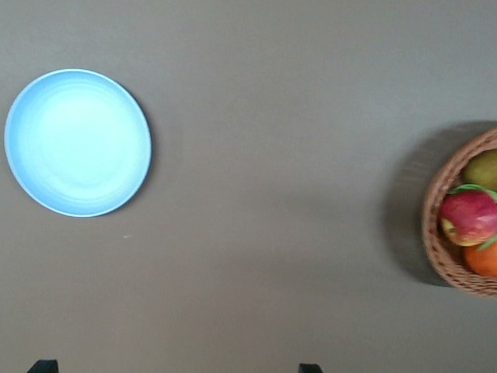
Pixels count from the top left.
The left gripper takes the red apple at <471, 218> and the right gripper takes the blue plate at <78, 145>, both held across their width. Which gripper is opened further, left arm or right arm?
right arm

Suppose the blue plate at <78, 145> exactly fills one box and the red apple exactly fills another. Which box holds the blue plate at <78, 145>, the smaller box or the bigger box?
the bigger box

